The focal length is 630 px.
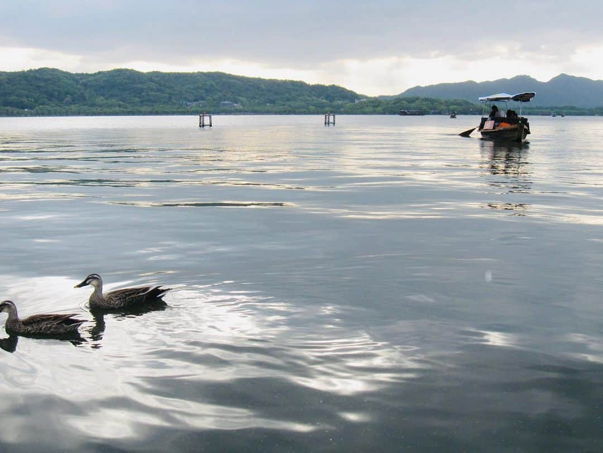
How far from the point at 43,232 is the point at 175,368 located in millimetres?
11886

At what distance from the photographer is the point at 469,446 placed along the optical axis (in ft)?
21.3

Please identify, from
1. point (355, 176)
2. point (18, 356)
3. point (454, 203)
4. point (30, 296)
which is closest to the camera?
point (18, 356)

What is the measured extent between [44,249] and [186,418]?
421 inches

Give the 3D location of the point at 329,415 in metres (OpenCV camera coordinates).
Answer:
(0.31, 2.13, 7.13)

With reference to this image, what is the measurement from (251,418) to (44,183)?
27.7m

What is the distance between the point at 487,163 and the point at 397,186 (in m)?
15.8

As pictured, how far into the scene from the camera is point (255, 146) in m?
67.6

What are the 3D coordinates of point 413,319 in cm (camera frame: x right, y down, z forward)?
(185, 153, 1045)

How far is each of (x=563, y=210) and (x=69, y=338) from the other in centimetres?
1843

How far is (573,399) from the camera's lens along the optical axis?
24.8 ft

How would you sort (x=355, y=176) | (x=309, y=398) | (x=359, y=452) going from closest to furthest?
(x=359, y=452) → (x=309, y=398) → (x=355, y=176)

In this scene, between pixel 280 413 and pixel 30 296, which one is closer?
pixel 280 413

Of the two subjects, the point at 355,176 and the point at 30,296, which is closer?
the point at 30,296

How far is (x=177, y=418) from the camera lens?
7.14 meters

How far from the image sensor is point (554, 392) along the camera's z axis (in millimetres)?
7750

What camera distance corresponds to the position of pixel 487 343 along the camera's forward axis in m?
9.38

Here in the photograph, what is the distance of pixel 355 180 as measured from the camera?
3300 centimetres

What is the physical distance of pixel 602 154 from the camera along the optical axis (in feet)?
185

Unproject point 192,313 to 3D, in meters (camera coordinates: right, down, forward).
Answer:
(-1.86, 1.49, 10.84)

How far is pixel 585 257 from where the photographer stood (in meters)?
15.0

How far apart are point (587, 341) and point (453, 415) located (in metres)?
3.53
